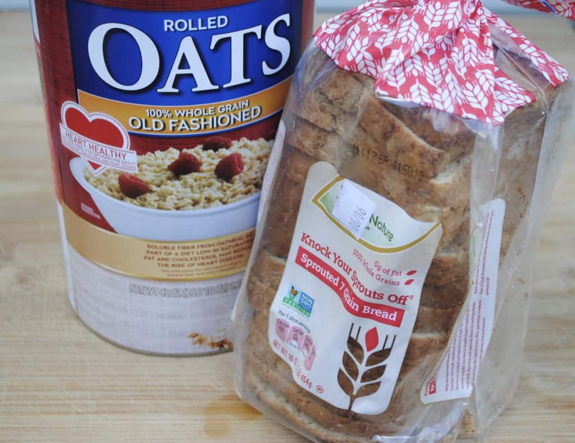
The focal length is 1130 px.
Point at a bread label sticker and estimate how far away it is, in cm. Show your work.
Position in the image: (349, 295)
Endpoints: (340, 409), (357, 185)
Apparent size = sqrt((357 - 340)^2 + (409 - 185)^2) = 225 px
Real size: about 10.7 cm
Depth = focal length * real size / apparent size = 1130 * 10.7 / 225 = 53.7 cm
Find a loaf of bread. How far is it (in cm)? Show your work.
Position in the image: (409, 181)
Endpoints: (297, 428), (498, 51)
Apparent size = sqrt((498 - 297)^2 + (428 - 51)^2) = 427 px
Real size: about 19.9 cm
Depth = focal length * real size / apparent size = 1130 * 19.9 / 427 = 52.7 cm
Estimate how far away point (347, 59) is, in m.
0.510
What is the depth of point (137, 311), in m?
0.606
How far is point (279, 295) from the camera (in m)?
0.559
